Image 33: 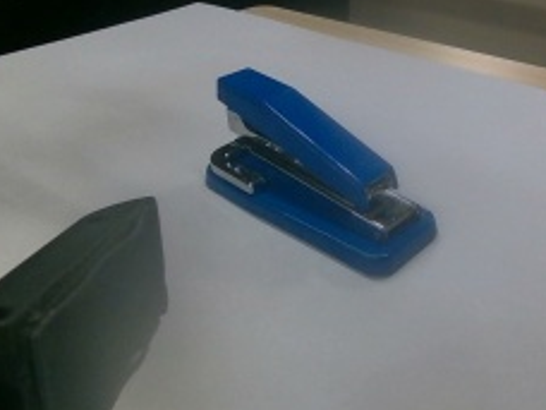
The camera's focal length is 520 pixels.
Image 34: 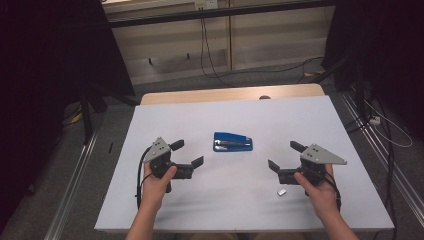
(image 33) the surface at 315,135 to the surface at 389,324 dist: 10cm
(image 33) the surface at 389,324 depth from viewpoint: 21cm
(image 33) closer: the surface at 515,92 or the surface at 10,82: the surface at 515,92
